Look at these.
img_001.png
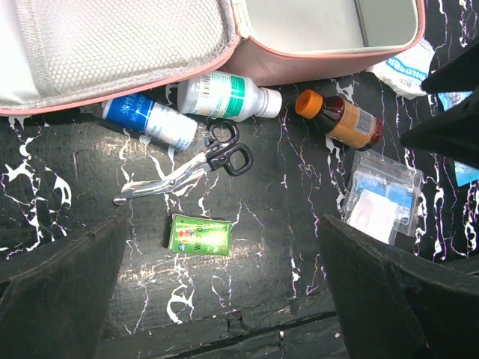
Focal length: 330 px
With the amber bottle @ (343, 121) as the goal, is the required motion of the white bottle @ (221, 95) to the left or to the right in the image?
right

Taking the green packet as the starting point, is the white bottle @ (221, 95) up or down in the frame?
up

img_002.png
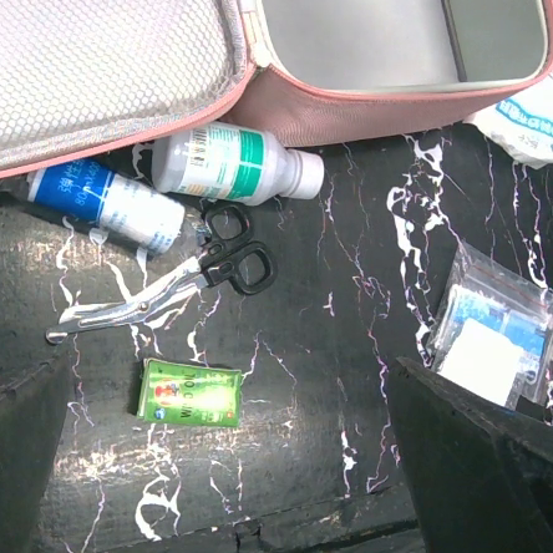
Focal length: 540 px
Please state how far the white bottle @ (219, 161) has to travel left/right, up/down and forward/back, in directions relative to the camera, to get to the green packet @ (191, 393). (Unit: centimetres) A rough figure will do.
left 2 cm, down 13 cm, forward 1 cm

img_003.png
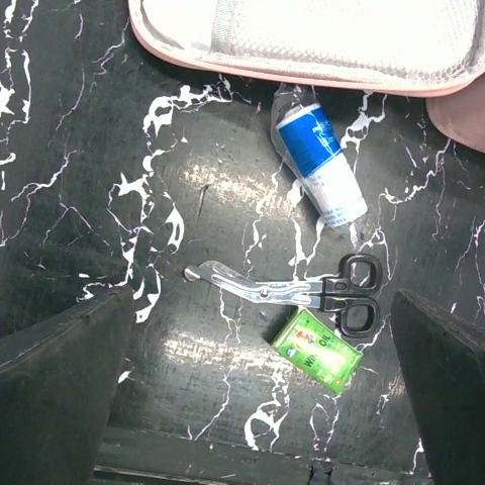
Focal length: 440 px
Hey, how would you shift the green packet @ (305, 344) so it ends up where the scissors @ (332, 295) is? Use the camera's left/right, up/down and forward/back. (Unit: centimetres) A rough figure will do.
right 2 cm, up 3 cm, forward 2 cm

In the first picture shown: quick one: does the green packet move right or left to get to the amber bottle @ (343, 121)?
right

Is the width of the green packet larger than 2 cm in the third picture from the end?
yes

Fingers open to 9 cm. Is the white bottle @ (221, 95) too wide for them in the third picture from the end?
no

